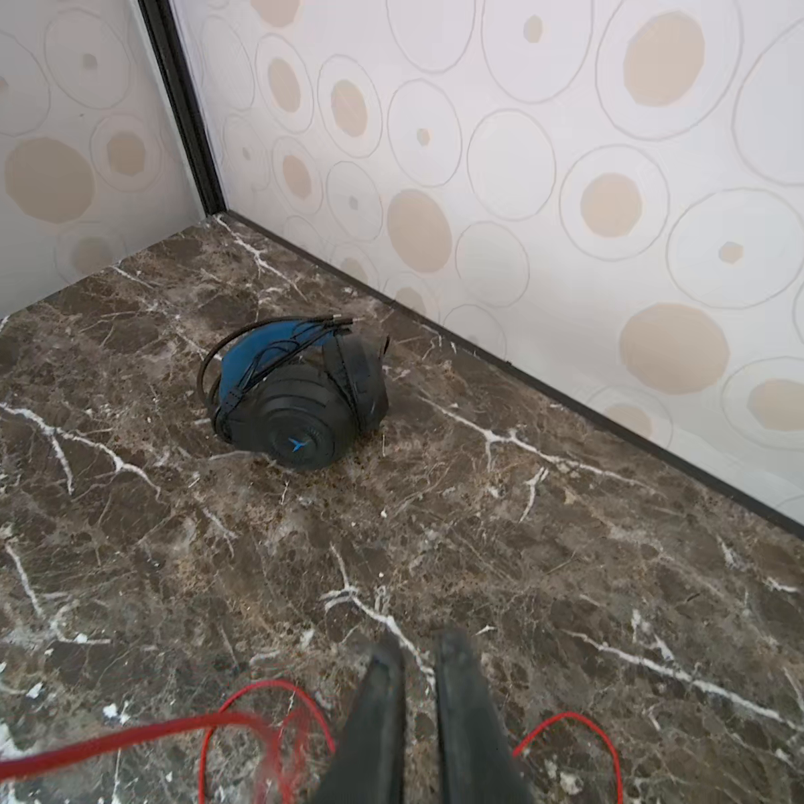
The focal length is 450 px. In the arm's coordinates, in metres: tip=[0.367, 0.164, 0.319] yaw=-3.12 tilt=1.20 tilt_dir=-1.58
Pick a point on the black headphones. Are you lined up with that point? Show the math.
Black headphones: pixel (299, 403)
Going straight down, the gripper lands at: (393, 779)
Gap right in the picture ≈ -0.093 m
Gap up in the picture ≈ 0.245 m
Picture right, in the arm's axes = (cos(yaw), sin(yaw)) = (cos(-3.12), sin(-3.12)) = (-1.000, -0.022)
Picture up, in the arm's axes = (-sin(yaw), cos(yaw)) = (0.022, -1.000)
Move = gap right × picture right + gap up × picture up = -0.093 × (-1.000, -0.022) + 0.245 × (0.022, -1.000) = (0.098, -0.243) m
New position = tip + move = (0.367, 0.164) + (0.098, -0.243) = (0.465, -0.079) m
Length of the move = √(0.098² + (-0.243)²) = 0.262 m
Lined up (within 0.02 m)? 0.262 ≥ 0.02, so no
